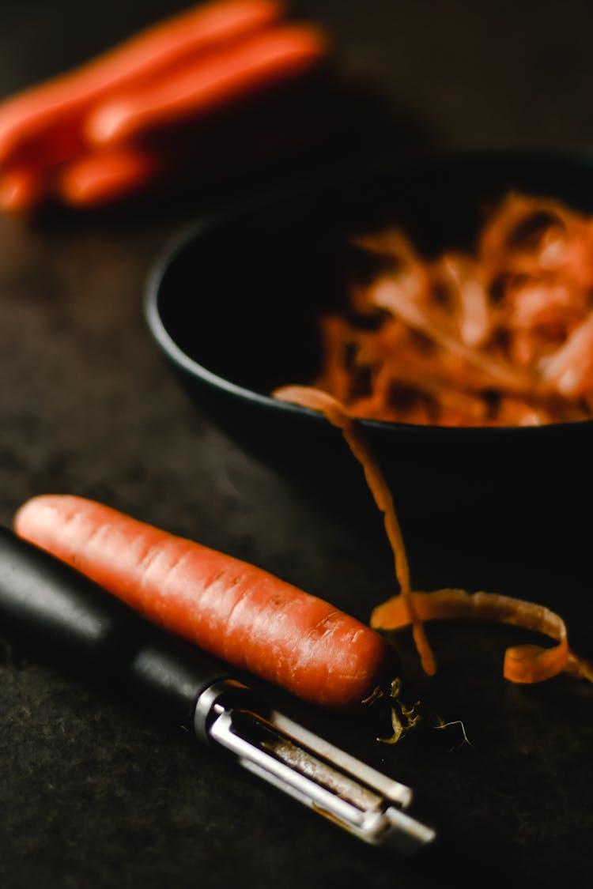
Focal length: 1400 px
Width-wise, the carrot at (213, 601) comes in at 3 centimetres.
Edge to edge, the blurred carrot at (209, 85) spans 3 centimetres.
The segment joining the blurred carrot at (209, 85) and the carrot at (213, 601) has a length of 41 centimetres.
